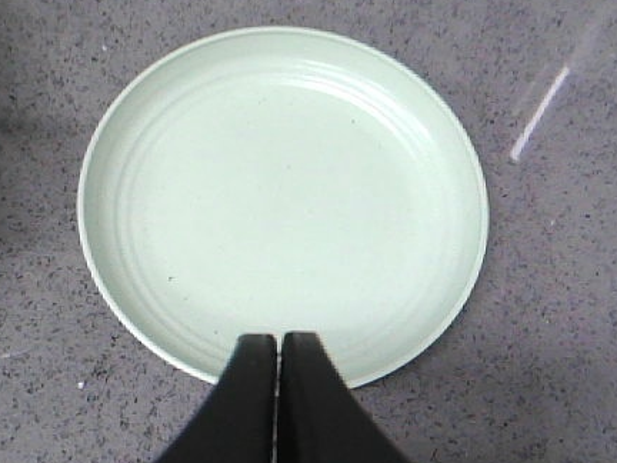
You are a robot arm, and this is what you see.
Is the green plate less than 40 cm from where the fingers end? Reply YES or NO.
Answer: YES
